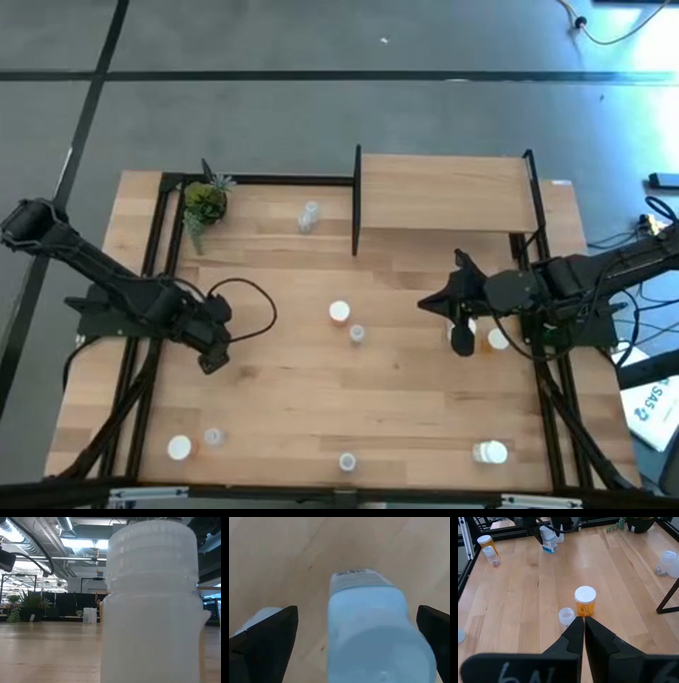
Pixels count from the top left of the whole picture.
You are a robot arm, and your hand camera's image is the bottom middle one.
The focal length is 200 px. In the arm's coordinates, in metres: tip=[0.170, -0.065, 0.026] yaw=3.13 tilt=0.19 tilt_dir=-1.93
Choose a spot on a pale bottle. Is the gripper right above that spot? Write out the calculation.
Pale bottle: pixel (375, 634)
Going straight down, the gripper lands at: (356, 616)
Error right in the image ~ -0.001 m
Error up in the image ~ 0.010 m, after correcting for the viewing angle (in raw pixels, the point is below the landing spot)
Image right, in the arm's axes = (cos(yaw), sin(yaw)) = (cos(3.13), sin(3.13)) = (-1.000, 0.012)
Image up, in the arm's axes = (-sin(yaw), cos(yaw)) = (-0.012, -1.000)
Move = error right * image right + error up * image up = -0.001 * (-1.000, 0.012) + 0.010 * (-0.012, -1.000) = (0.001, -0.010) m
New position = tip + move = (0.170, -0.065) + (0.001, -0.010) = (0.171, -0.075) m
Length of the move = sqrt(0.001**2 + (-0.010)**2) = 0.010 m
Lined up (within 0.02 m)? 0.010 < 0.02, so yes
